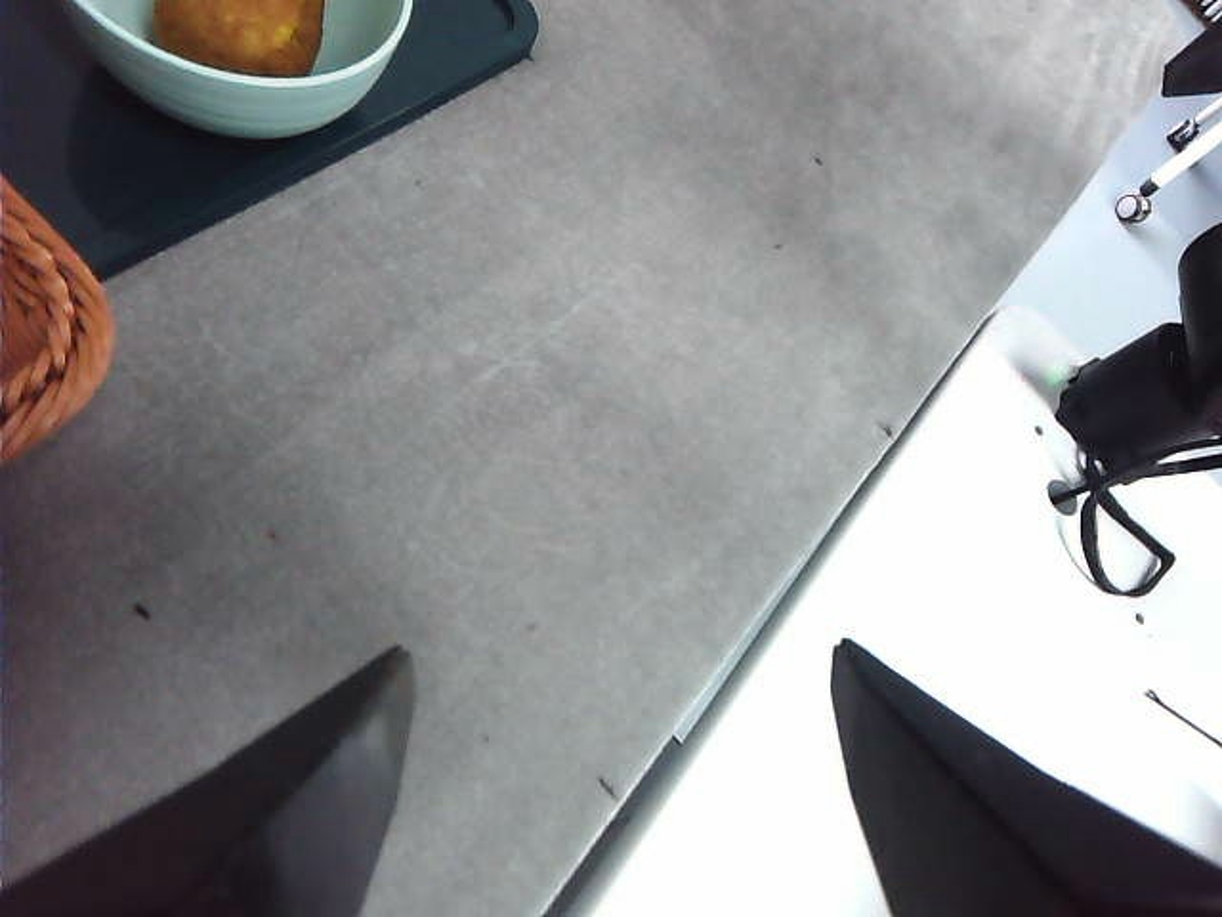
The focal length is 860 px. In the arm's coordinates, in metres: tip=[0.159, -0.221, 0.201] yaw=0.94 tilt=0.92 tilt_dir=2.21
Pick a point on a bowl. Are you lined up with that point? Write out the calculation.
Bowl: pixel (214, 100)
Where the gripper would land if it went straight down: (420, 817)
Offset right in the picture: about -0.101 m
Offset up in the picture: about 0.209 m
Picture right, in the arm's axes = (cos(yaw), sin(yaw)) = (cos(0.94), sin(0.94)) = (0.590, 0.808)
Picture up, in the arm's axes = (-sin(yaw), cos(yaw)) = (-0.808, 0.590)
Move = offset right * picture right + offset up * picture up = -0.101 * (0.590, 0.808) + 0.209 * (-0.808, 0.590) = (-0.228, 0.042) m
Target = tip + move = (0.159, -0.221) + (-0.228, 0.042) = (-0.069, -0.179) m
Length of the move = sqrt((-0.228)^2 + 0.042^2) = 0.232 m
Lined up (within 0.02 m)? 0.232 >= 0.02, so no
